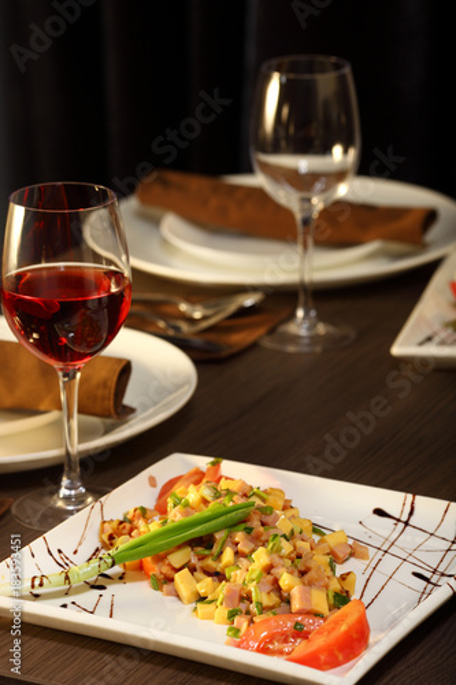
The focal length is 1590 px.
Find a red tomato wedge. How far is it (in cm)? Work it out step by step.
Location: (280, 633)
Opposite edges: (237, 645), (322, 621)
Span in pixels = sqrt((322 - 237)^2 + (645 - 621)^2) = 88 px
Physical span ≈ 4.3 cm
Depth = focal length * physical span / span in pixels = 1590 * 4.3 / 88 = 77.7 cm
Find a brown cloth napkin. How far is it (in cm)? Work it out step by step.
Location: (274, 217)
Opposite edges: (137, 192), (425, 230)
Span in pixels = sqrt((425 - 137)^2 + (230 - 192)^2) = 290 px
Physical span ≈ 23.6 cm
Depth = focal length * physical span / span in pixels = 1590 * 23.6 / 290 = 129.4 cm
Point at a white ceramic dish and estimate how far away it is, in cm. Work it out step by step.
Location: (254, 247)
Opposite edges: (163, 236), (410, 250)
Span in pixels = sqrt((410 - 163)^2 + (250 - 236)^2) = 247 px
Physical span ≈ 19.8 cm
Depth = focal length * physical span / span in pixels = 1590 * 19.8 / 247 = 127.5 cm
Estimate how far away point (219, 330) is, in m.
1.125
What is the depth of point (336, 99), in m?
1.093
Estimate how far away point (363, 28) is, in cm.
172.3
